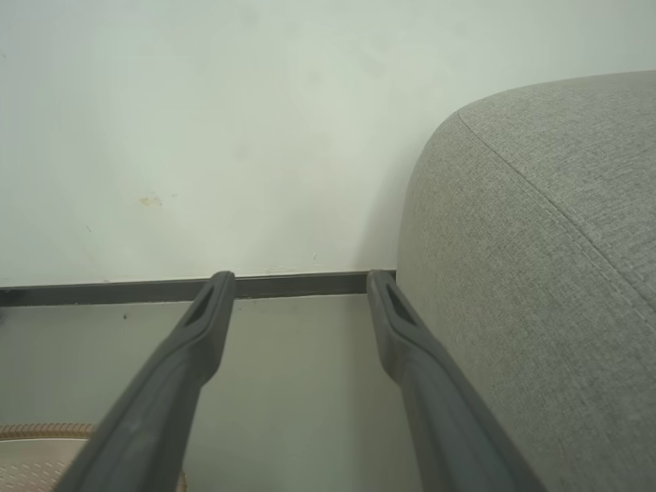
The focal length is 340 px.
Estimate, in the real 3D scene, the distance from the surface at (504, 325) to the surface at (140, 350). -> around 0.534m
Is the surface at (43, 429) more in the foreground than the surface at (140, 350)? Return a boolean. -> true
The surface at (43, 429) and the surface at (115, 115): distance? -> around 0.357m
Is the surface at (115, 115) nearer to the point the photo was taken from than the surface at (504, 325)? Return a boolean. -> false
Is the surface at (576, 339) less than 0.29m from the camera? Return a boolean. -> true
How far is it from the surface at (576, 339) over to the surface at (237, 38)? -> around 0.395m
